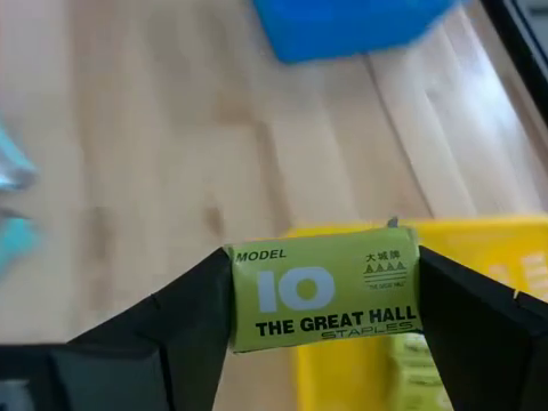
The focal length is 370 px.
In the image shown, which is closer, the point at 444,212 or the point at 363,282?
the point at 363,282

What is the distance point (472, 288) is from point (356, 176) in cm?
18.5

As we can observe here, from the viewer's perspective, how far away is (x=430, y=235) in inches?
7.61

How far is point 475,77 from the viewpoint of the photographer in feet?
0.983

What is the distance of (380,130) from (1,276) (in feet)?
0.832

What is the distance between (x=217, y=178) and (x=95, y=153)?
78 mm

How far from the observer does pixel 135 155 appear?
0.794ft

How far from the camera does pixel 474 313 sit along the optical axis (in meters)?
0.070

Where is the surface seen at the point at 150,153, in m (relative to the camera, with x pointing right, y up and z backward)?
(-0.079, 0.034, -0.244)

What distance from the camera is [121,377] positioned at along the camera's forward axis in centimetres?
4.8

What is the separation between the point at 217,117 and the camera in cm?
25.9

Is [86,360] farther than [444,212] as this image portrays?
No

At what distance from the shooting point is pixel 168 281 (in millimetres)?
217

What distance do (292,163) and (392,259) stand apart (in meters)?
0.167

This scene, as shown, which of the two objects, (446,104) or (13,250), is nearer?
(13,250)

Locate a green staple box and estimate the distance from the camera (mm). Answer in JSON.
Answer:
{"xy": [324, 298], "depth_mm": 90}

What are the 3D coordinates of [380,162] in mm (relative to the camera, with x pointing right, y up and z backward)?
(76, 31, -261)

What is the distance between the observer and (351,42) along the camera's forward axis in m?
0.273
